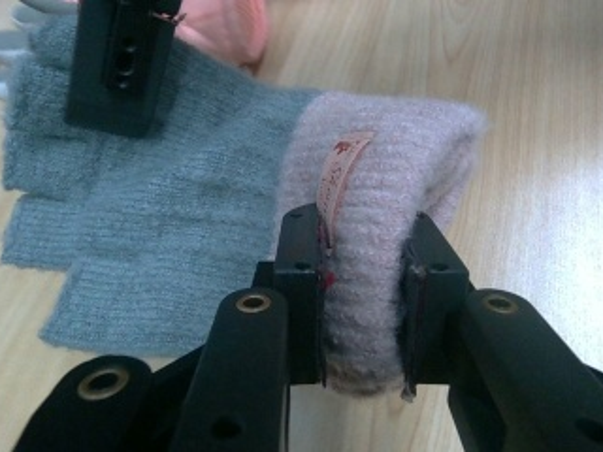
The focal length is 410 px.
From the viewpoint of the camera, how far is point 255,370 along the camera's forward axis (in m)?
0.05

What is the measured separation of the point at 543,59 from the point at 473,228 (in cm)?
10.3

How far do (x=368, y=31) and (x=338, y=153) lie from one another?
0.601 ft

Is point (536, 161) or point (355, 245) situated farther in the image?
point (536, 161)

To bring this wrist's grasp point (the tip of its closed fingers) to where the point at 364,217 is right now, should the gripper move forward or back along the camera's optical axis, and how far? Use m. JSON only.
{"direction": "back", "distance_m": 0.024}

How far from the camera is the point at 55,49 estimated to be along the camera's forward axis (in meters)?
0.14

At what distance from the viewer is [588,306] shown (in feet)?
0.51

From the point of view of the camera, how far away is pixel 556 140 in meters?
0.19

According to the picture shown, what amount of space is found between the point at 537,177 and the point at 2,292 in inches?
11.67

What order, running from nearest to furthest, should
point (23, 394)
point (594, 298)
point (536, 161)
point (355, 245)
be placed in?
point (355, 245), point (594, 298), point (536, 161), point (23, 394)

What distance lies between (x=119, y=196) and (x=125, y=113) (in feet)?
0.09

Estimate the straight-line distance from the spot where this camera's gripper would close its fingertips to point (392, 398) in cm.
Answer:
8.3

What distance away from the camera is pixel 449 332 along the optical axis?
74mm

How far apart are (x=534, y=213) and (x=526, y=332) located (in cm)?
13.6

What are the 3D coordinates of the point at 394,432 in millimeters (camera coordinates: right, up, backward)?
(36, -81, -158)

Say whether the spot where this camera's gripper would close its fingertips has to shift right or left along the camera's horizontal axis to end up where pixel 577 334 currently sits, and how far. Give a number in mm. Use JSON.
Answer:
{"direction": "right", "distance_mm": 94}

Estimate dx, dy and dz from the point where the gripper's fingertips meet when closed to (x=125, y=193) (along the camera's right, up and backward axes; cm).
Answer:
(-7.1, 1.8, -2.3)

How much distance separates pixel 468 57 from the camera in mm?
220

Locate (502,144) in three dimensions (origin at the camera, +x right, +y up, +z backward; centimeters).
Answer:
(9.7, 4.0, -19.4)

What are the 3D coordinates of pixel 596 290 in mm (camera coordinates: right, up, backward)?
(117, -26, -158)

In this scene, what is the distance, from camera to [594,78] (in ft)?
0.64

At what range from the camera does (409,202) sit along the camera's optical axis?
90 millimetres

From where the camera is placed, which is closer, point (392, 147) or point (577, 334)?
point (392, 147)

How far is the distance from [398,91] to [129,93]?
0.492 ft

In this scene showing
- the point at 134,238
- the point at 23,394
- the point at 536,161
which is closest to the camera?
the point at 134,238

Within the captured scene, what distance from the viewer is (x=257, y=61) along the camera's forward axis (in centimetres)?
26.4

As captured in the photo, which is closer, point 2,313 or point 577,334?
point 577,334
